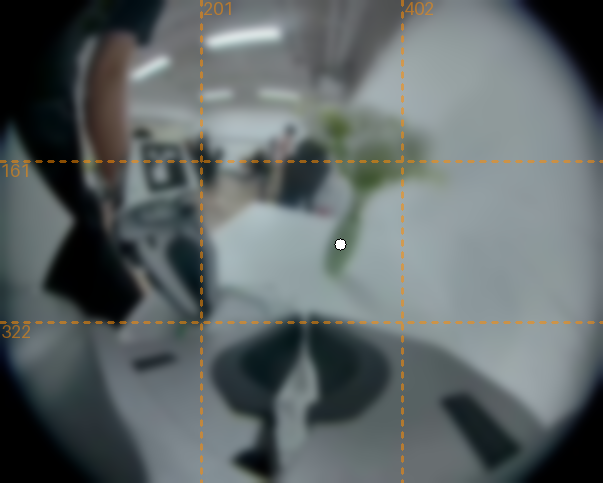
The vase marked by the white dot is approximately 5.4 cm in width.
